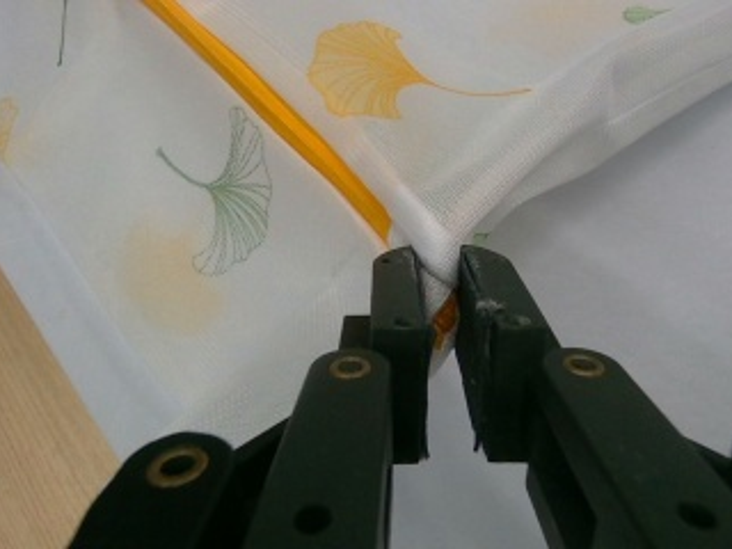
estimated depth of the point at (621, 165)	15 cm
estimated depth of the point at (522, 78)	17 cm
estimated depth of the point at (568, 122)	12 cm
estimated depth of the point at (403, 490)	14 cm
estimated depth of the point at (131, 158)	21 cm
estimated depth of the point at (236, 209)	18 cm
